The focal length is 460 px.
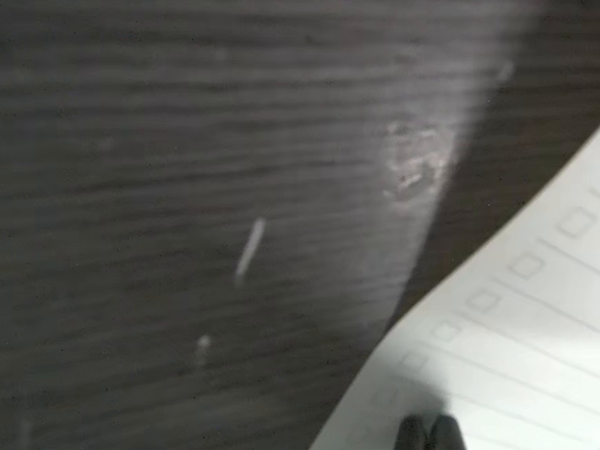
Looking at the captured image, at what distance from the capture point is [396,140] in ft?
0.197

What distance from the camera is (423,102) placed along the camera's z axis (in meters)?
0.057

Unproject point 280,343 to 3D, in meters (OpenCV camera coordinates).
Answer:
(-0.002, 0.017, 0.077)

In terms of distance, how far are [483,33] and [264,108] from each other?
1.12 inches

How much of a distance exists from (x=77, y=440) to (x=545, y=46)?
3.37 inches

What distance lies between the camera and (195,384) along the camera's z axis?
0.256 feet

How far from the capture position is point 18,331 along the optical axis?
6.9 centimetres

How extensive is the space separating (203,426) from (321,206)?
4.2cm

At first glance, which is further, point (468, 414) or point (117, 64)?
point (468, 414)

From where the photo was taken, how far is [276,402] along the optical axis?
0.083 meters

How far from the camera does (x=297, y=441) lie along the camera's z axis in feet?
0.294

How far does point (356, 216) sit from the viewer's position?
66 millimetres

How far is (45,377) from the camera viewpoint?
7.3 centimetres

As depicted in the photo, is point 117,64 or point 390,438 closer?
point 117,64

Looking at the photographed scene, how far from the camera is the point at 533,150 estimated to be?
0.206ft

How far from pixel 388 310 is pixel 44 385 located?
4.8 cm

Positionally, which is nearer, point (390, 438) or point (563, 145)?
point (563, 145)

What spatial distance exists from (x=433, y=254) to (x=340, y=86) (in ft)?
0.100

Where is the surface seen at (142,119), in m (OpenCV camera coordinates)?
(-0.016, -0.011, 0.056)

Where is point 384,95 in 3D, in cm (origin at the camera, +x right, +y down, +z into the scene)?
(1.1, -1.5, 5.6)
